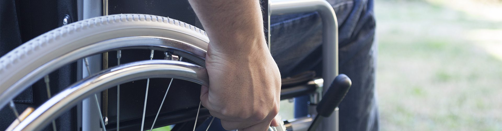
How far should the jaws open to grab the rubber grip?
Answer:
About 3.2 centimeters.
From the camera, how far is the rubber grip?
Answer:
About 105.4 centimeters.
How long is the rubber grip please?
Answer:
About 8.5 centimeters.
